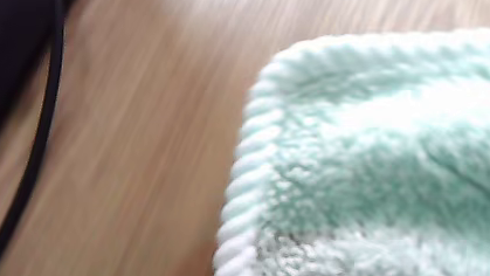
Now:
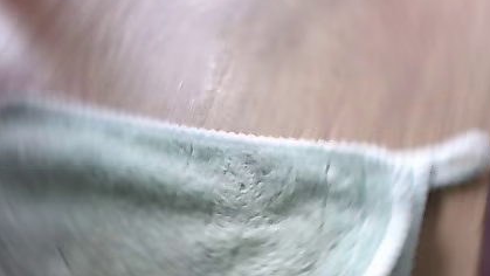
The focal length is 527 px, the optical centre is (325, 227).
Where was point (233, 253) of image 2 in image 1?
out of view
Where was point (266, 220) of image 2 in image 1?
out of view
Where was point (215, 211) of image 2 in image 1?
out of view
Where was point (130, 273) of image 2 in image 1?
out of view
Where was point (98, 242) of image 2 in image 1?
out of view
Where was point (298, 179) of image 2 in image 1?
out of view
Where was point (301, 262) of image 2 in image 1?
out of view
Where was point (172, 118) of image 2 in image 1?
out of view
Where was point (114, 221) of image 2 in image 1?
out of view
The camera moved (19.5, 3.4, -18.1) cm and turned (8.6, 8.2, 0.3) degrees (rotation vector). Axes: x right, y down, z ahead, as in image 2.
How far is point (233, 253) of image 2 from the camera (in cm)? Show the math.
Same point in image 1: out of view, so can't triangulate
Estimated depth ≈ 26.7 cm
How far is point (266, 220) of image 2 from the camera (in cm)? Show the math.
Same point in image 1: out of view, so can't triangulate
Estimated depth ≈ 27.2 cm
